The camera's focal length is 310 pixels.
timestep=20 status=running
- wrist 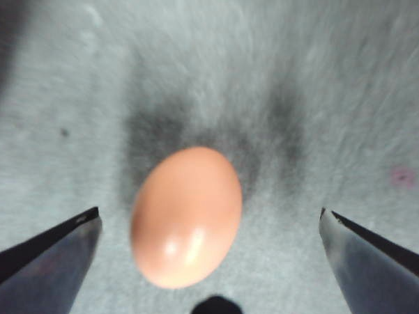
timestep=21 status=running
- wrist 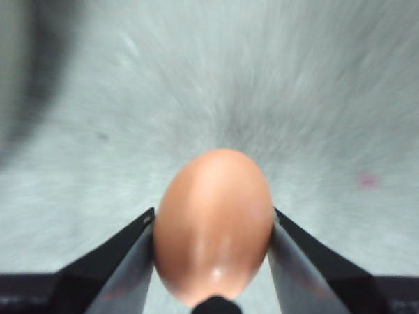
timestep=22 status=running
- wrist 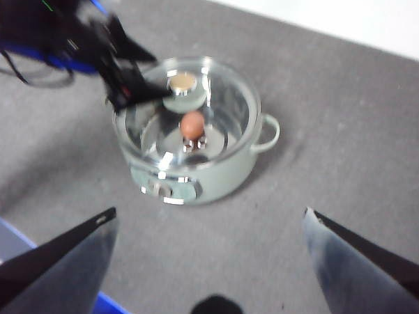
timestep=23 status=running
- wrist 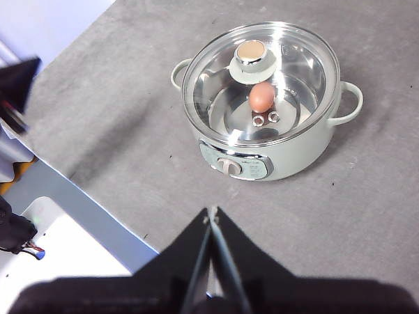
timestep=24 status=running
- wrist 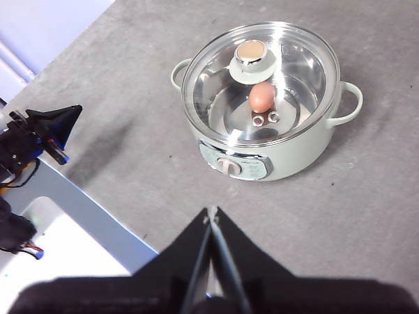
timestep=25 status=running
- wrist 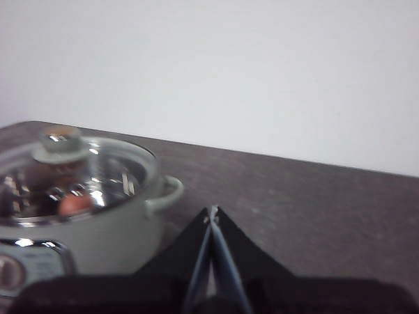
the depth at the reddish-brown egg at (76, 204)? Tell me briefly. Around 44.1 centimetres.
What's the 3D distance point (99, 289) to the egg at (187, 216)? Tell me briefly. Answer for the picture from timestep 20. Around 7.9 centimetres.
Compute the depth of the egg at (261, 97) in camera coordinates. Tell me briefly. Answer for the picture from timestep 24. Maybe 52.0 centimetres.
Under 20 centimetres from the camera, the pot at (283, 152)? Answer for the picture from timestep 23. no
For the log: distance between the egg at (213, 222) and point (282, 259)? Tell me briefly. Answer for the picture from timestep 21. Approximately 2.9 centimetres.
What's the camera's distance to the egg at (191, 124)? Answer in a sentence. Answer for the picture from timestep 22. I'd estimate 55.4 centimetres.
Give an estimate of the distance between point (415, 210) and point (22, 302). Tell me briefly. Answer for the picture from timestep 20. Best guess: 15.7 centimetres.
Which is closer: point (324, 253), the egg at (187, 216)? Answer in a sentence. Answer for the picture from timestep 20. The egg at (187, 216) is nearer.
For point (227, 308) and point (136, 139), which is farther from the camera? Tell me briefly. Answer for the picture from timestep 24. Farther: point (136, 139)
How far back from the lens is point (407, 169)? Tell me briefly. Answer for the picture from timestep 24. Approximately 50.0 centimetres.
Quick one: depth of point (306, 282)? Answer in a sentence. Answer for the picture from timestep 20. It's roughly 15.1 centimetres from the lens.
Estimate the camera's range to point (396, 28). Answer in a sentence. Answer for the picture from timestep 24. That's 63.6 centimetres.
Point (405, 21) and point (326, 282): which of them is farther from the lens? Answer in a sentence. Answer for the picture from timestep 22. It would be point (405, 21).
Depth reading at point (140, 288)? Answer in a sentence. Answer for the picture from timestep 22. Point (140, 288) sits about 49.5 centimetres away.
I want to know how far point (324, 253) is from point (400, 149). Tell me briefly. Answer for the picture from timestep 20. ~5.9 centimetres
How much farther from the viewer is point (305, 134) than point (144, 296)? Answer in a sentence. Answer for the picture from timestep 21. My estimate is 7.6 centimetres.
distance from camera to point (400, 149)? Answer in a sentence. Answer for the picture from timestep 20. It's about 14.3 centimetres away.
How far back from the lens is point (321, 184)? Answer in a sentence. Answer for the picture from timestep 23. The depth is 52.1 centimetres.
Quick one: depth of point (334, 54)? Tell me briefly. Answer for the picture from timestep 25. Roughly 70.3 centimetres.
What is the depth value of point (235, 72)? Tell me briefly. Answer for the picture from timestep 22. Maybe 54.6 centimetres.
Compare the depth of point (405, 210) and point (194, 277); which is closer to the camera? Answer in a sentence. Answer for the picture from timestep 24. It looks like point (194, 277) is nearer.
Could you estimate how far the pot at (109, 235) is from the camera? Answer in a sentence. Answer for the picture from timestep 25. The camera is 35.2 centimetres from the pot at (109, 235).
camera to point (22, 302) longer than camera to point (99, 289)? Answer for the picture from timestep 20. no
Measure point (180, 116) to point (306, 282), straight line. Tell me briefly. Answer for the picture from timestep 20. Estimated: 10.0 centimetres.
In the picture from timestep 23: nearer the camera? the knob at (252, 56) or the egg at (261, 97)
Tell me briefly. Going with the knob.
